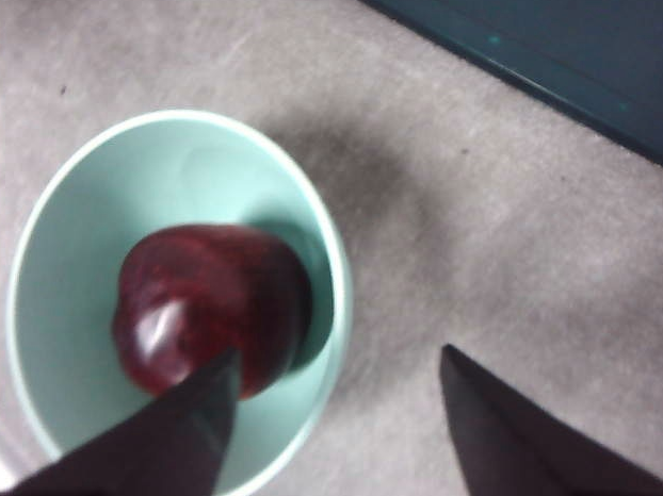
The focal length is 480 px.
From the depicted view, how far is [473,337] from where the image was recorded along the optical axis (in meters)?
0.169

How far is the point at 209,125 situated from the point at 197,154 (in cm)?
2.1

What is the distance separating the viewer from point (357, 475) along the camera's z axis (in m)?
0.178

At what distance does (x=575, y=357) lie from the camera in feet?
0.520

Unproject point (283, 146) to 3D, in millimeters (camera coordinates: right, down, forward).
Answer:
(-20, -42, 199)

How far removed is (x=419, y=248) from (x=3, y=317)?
0.208 metres

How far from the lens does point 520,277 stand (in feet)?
0.544

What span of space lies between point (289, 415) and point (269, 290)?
0.042 m

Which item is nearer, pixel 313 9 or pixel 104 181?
pixel 104 181

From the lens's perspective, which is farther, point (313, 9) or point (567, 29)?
point (313, 9)

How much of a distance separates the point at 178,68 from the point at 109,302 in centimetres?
10.9

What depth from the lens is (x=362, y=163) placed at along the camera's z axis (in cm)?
18.8

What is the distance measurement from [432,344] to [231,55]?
14.8 centimetres

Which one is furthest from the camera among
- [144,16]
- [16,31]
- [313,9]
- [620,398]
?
[16,31]

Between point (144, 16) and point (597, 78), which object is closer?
point (597, 78)

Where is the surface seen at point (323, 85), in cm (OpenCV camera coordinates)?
(-0.3, -6.6, 19.6)

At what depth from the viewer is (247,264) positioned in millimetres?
153

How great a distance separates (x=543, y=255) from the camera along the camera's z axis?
0.164 metres

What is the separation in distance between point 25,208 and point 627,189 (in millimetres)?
264

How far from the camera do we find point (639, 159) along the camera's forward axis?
0.517 feet

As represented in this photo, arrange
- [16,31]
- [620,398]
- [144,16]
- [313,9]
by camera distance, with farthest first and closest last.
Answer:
[16,31] → [144,16] → [313,9] → [620,398]

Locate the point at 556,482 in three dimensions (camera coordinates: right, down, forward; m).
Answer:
(0.032, 0.033, 0.067)

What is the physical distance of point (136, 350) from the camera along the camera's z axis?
143 mm
